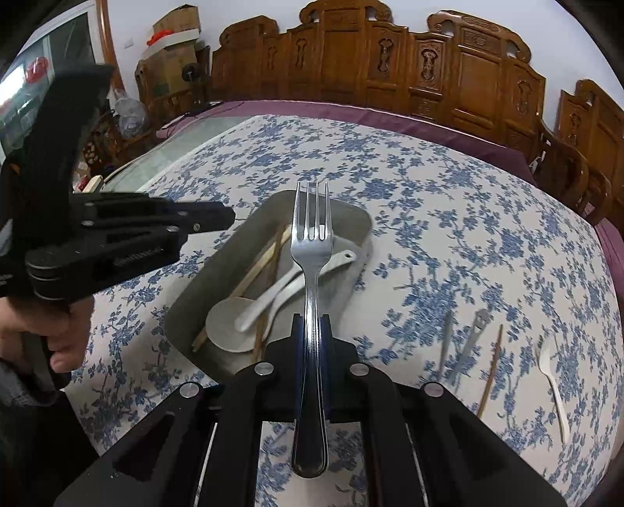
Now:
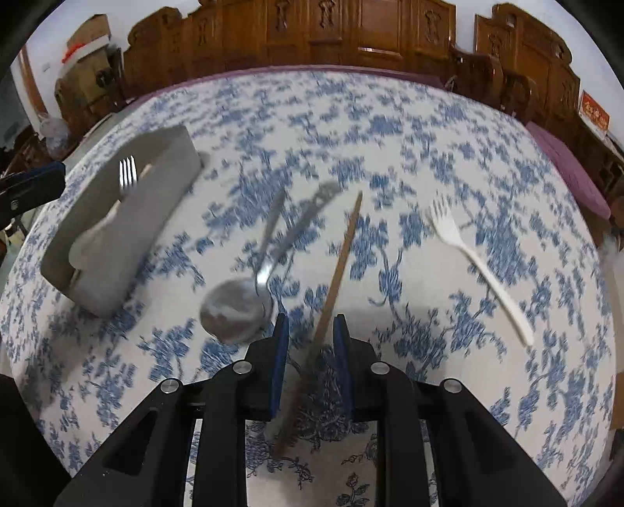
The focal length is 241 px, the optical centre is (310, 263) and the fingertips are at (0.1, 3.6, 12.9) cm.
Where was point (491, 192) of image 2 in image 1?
[571, 322]
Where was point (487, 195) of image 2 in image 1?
[569, 326]
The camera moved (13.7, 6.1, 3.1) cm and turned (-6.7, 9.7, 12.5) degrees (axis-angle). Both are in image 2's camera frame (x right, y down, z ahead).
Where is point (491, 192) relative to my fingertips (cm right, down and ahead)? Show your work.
Match in image 1: (571, 322)
Lens distortion: too large to triangulate
Depth by eye ≈ 20.3 cm
Right of the camera ≈ 20.1 cm
Down from the camera ≈ -7.9 cm
From the fingertips = (right, down, depth) − fingertips = (20.1, -7.9, 20.3) − (0.1, 3.6, 12.9) = (20.0, -11.5, 7.4) cm
Between the fingers? no
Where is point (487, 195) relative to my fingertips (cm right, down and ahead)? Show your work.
Match in image 1: (569, 326)
Lens distortion: too large to triangulate
Depth by eye ≈ 20.0 cm
Right of the camera ≈ 19.1 cm
Down from the camera ≈ -7.3 cm
From the fingertips = (right, down, depth) − fingertips = (19.1, -7.3, 20.0) − (0.1, 3.6, 12.9) = (19.0, -10.9, 7.1) cm
Between the fingers? no
